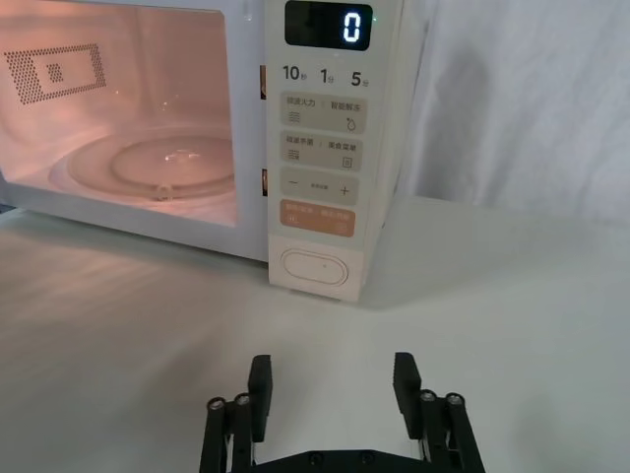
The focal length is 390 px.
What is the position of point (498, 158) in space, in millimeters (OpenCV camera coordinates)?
(270, -118, 564)

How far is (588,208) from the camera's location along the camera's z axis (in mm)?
567

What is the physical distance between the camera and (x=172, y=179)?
430 millimetres

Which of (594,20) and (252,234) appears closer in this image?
(252,234)

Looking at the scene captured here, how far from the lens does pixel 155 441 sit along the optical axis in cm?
23.3

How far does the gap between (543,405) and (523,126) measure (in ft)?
1.324

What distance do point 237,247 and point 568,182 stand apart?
488 mm

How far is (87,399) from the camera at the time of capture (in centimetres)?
25.4

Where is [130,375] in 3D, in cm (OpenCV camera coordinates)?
(-12.9, 9.7, 27.1)

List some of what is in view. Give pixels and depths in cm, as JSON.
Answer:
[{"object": "display", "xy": [329, 24], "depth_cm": 22.5}, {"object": "orange rectangular button", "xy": [317, 218], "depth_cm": 29.5}]

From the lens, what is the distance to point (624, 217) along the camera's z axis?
0.560m

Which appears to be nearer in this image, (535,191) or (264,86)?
(264,86)

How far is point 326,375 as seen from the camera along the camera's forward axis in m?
0.281

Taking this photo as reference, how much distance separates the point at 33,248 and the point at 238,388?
27.9 centimetres

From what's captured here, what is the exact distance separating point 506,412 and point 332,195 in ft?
0.629

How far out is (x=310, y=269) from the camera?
32.2 cm

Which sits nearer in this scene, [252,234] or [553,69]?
[252,234]

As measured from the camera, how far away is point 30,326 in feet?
0.995
